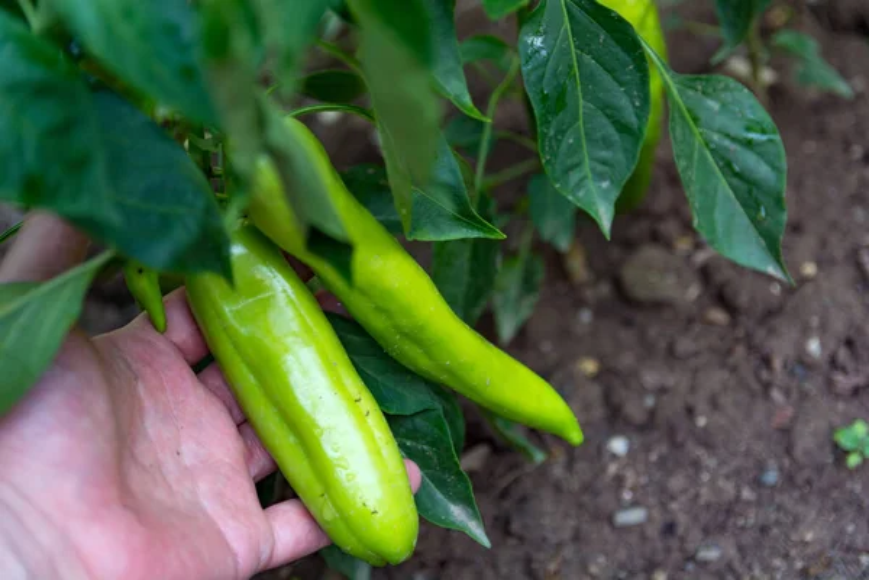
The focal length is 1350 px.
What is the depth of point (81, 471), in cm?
46.7
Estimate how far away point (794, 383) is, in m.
0.681
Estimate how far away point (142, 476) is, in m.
0.494
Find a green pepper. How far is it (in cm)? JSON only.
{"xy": [306, 400], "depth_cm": 48.4}
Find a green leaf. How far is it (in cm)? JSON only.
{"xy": [730, 167], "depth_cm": 52.1}
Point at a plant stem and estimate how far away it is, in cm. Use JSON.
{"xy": [488, 126], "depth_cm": 59.5}
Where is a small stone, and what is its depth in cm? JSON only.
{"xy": [659, 277], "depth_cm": 72.2}
